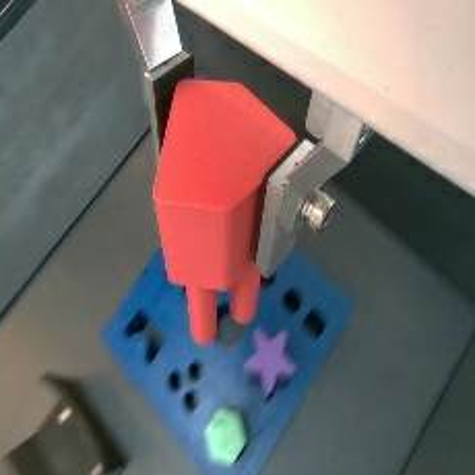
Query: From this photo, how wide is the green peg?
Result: 42 mm
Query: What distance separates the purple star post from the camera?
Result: 288 mm
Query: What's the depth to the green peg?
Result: 325 mm
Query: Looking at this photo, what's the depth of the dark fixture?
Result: 437 mm
